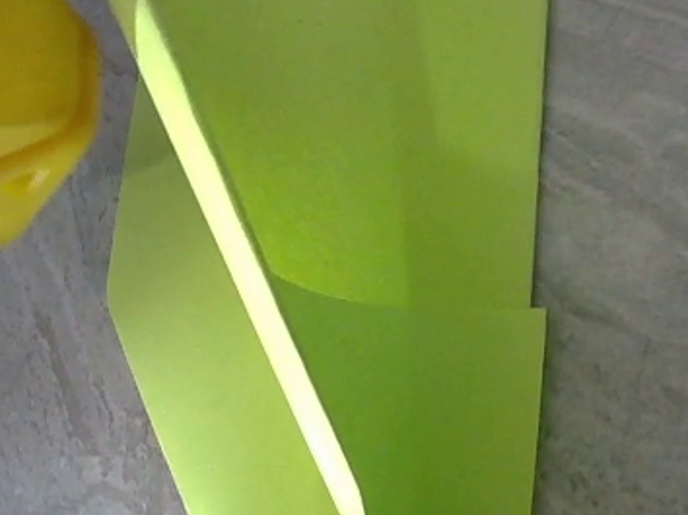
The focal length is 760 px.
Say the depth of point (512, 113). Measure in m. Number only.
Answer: 0.10
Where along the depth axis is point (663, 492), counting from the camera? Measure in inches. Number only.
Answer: 3
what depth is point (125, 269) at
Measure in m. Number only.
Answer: 0.16
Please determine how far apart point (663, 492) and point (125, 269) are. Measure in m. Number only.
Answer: 0.12
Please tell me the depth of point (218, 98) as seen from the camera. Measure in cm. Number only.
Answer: 12
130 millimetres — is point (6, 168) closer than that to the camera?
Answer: Yes
